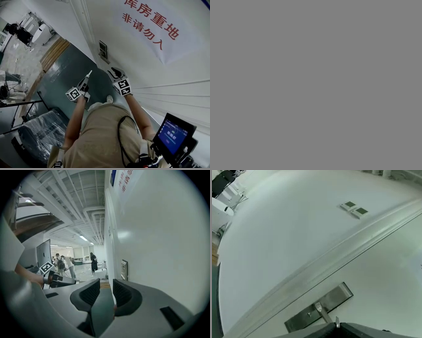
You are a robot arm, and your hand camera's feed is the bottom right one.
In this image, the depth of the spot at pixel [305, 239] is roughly 561 millimeters.
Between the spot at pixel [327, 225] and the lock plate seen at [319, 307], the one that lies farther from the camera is the spot at pixel [327, 225].
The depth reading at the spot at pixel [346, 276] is 371 millimeters.
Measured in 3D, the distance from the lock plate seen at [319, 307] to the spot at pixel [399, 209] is 709 millimeters.
